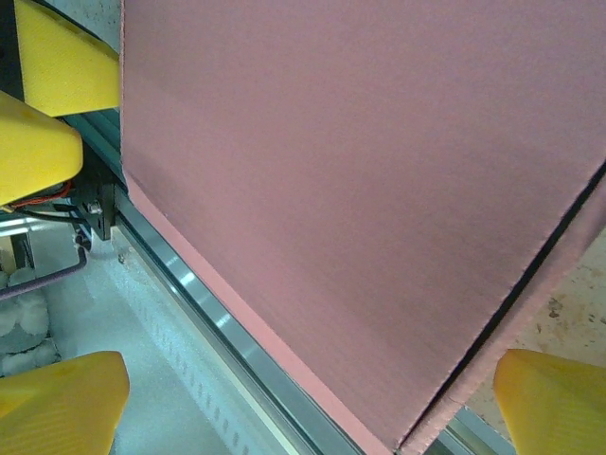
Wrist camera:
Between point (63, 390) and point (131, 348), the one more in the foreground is point (63, 390).
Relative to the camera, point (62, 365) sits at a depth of 3.3 in.
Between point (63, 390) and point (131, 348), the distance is 13.2 in.
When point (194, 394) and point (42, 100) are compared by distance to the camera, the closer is point (42, 100).
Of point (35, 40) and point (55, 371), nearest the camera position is point (55, 371).
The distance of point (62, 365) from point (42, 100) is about 6.7 in.
